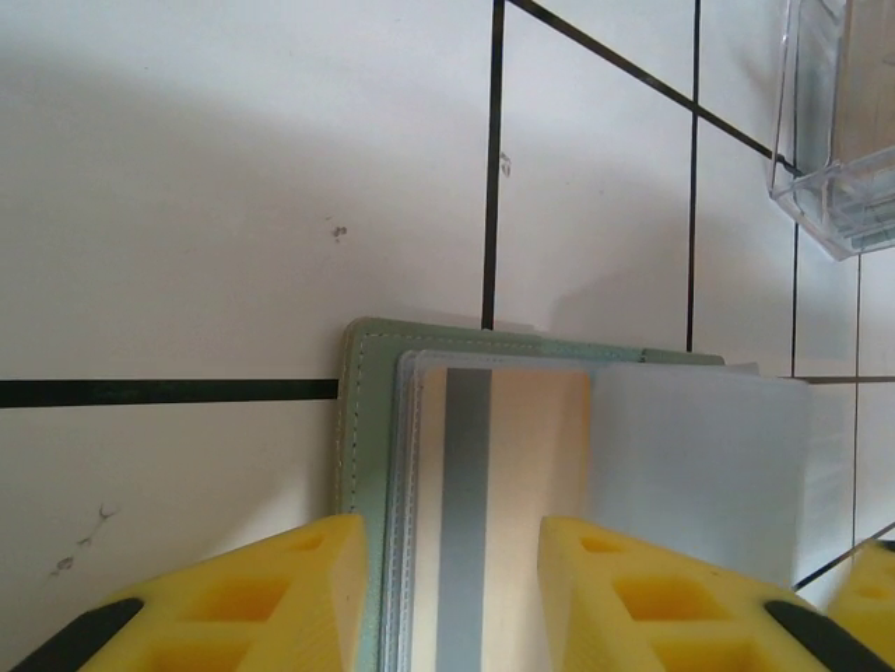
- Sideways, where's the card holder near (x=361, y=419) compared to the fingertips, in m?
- Something like 0.018 meters to the left.
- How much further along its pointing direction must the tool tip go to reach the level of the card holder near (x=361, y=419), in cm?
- Something like 2.3 centimeters.
